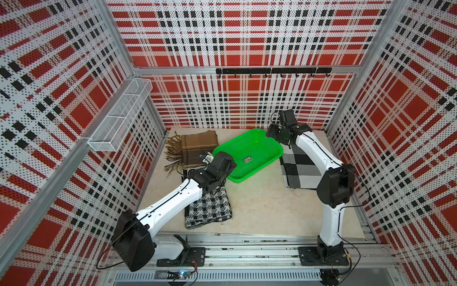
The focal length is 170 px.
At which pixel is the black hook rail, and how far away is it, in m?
(313, 71), 0.905 m
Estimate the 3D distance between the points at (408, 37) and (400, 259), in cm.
90.0
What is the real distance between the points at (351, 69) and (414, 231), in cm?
77.4
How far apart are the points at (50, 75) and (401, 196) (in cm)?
132.6
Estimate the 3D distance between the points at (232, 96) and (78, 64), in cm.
70.1
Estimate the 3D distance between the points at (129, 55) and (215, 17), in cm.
46.3
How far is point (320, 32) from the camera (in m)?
0.796
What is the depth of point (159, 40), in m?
0.819
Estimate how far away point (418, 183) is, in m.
0.653
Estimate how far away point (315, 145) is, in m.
0.604
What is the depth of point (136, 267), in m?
0.417
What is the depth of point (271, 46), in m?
0.845
